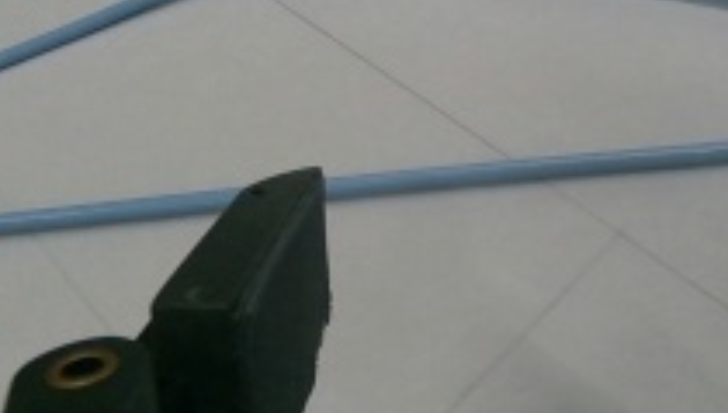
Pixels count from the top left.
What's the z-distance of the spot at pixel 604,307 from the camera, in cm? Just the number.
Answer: 15.4
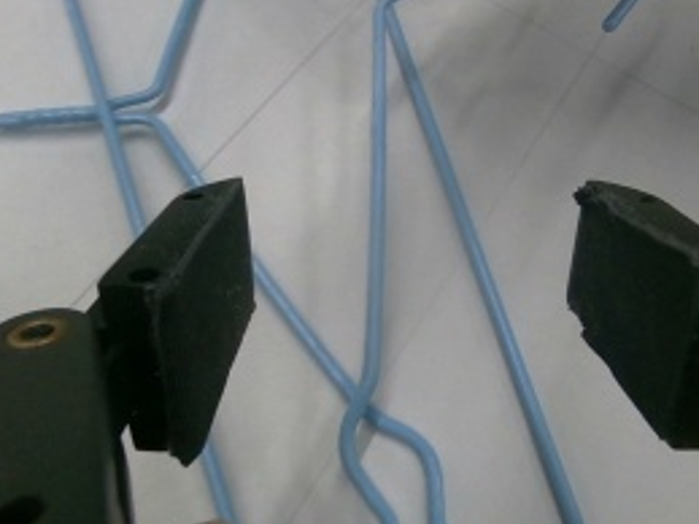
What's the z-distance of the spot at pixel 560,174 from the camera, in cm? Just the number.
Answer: 21.4
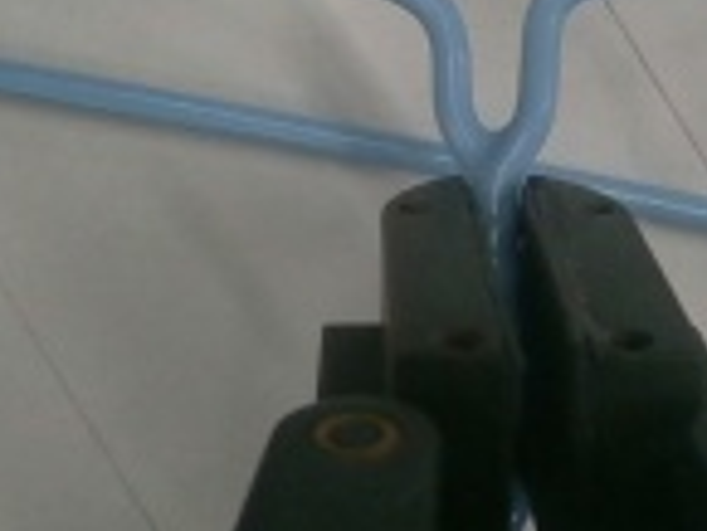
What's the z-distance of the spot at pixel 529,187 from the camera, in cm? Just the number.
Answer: 10.3
